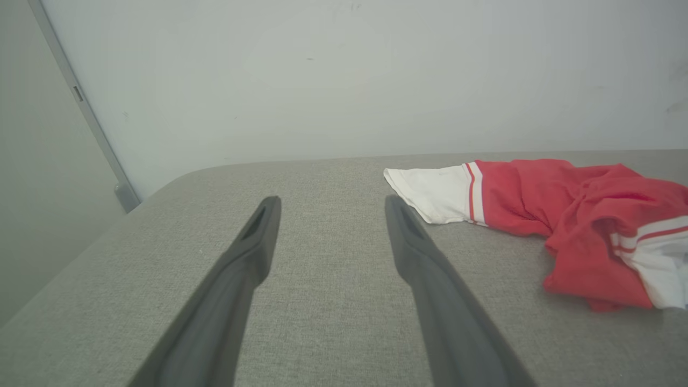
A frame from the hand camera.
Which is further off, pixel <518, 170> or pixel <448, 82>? Pixel <448, 82> sits farther back.
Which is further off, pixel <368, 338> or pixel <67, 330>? Pixel <67, 330> sits farther back.
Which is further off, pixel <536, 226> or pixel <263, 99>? Pixel <263, 99> sits farther back.
